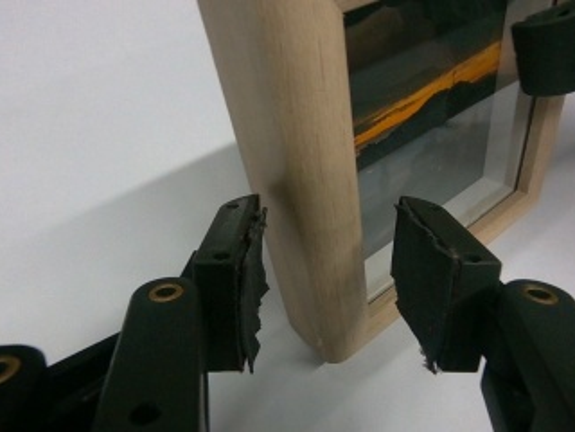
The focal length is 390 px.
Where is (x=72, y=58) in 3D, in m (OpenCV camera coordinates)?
(-0.128, -0.094, 0.233)

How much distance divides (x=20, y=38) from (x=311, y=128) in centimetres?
25.4

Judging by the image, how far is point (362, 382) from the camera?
0.139 m

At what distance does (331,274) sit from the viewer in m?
0.098

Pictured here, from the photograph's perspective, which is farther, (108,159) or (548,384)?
(108,159)

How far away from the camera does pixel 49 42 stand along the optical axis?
0.791 ft

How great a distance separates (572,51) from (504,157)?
2.87 inches

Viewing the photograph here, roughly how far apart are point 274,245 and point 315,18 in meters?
0.060

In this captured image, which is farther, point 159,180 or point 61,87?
point 61,87

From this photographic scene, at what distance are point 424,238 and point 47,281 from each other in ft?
0.481

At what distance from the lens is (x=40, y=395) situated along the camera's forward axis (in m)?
0.054

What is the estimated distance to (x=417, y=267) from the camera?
8.0 cm

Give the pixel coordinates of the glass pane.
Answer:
(432, 117)

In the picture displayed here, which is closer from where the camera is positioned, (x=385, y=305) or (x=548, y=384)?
(x=548, y=384)

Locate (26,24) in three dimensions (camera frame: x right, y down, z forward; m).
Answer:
(-0.167, -0.122, 0.250)

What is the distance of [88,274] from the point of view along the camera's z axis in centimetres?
15.8

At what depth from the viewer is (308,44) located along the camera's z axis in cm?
7.0

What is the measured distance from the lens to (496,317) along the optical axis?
64 millimetres
